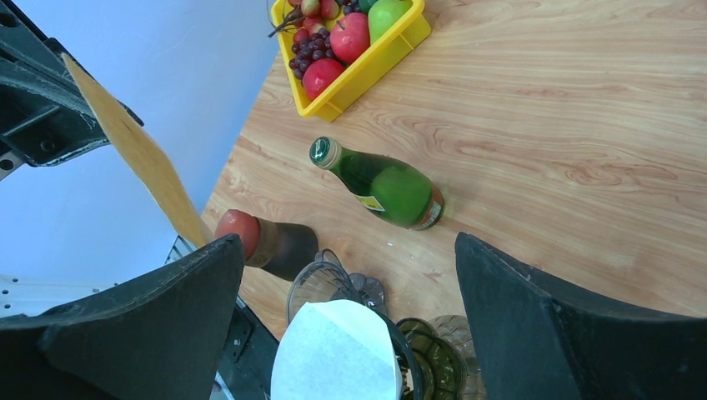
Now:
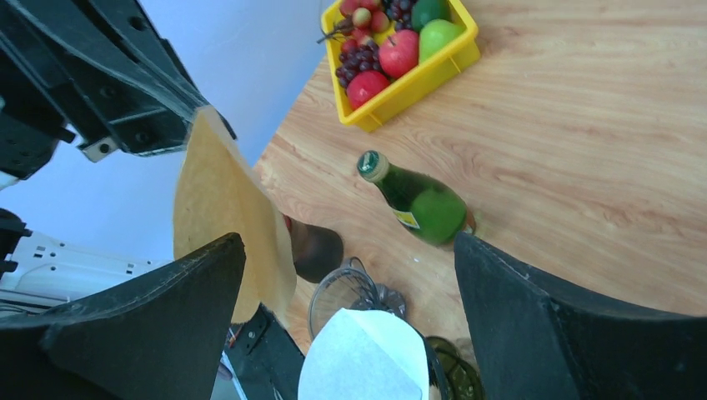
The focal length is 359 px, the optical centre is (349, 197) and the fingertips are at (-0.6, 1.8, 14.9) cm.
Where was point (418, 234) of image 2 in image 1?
[385, 217]
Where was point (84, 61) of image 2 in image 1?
out of view
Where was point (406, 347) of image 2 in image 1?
[378, 334]
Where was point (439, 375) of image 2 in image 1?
[410, 359]
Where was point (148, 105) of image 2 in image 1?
[41, 107]
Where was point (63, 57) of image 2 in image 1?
out of view
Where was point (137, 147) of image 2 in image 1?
[42, 157]
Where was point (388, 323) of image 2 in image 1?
[357, 313]
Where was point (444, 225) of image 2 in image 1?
[412, 205]
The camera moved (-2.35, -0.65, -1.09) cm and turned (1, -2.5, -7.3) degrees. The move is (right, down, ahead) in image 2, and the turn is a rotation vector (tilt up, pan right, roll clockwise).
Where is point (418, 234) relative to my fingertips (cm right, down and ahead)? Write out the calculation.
In image 1: (385, 217)
Lens distortion: small
Without the rotation = (385, 217) rotated by (-1, 2.5, 7.3) degrees = (398, 229)
Parallax in x = 398 - 418 = -20 px
Pixels from centre = 398 - 349 = 49 px
Depth = (focal length · move right - pixels from centre · move ahead) / parallax = (359 · (-2.35) - 49 · (-1.09)) / (-20) = (-843.65 - (-53.41)) / (-20) = -790.24 / (-20) = 39.5 cm
Right of the camera = (x - centre x) · depth / focal length = (418 - 349) · 39.5 / 359 = 7.6 cm
Down from the camera = (y - centre y) · depth / focal length = (234 - 197) · 39.5 / 359 = 4.1 cm
From the fingertips = (right, down, depth) - fingertips = (7.6, 4.1, 39.5) - (-0.6, 1.8, 14.9) = (8.2, 2.3, 24.6) cm
Is that point where the fingertips would close? no
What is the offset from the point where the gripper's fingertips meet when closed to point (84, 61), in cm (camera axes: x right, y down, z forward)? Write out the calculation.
In image 1: out of view, so can't triangulate
Depth ≈ 18.7 cm
Right of the camera ≈ -14.0 cm
Down from the camera ≈ -7.2 cm
From the fingertips = (right, down, depth) - fingertips = (-14.0, -7.2, 18.7) - (-0.6, 1.8, 14.9) = (-13.4, -9.0, 3.8) cm
Is that point where the fingertips would close? no
